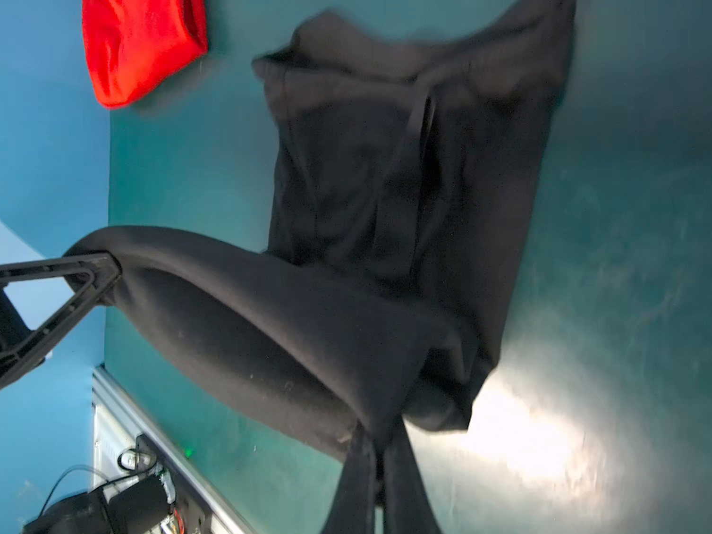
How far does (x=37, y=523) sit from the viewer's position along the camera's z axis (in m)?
0.384

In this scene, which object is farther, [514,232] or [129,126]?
[129,126]

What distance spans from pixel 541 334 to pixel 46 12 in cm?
76.0

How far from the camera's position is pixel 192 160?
1.341 ft

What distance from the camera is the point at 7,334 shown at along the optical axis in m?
0.183

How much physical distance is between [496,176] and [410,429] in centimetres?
19.1

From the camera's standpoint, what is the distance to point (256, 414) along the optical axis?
5.12 inches

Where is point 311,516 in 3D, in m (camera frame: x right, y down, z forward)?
(-0.043, 0.233, 0.332)

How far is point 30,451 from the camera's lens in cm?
63.8

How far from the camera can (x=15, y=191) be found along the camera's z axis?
512 millimetres

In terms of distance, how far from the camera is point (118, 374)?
601 mm

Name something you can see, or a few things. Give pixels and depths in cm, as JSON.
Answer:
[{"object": "red t-shirt", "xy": [138, 38], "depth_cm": 39.2}, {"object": "black cloth", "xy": [398, 181], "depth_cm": 22.5}]

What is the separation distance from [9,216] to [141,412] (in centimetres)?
35.1

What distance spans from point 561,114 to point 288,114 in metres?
0.211

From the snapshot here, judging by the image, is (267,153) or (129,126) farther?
(129,126)

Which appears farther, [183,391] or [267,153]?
[183,391]

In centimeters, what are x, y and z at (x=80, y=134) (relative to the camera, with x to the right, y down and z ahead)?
(-45.0, -20.5, 53.7)

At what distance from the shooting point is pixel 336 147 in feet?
0.874
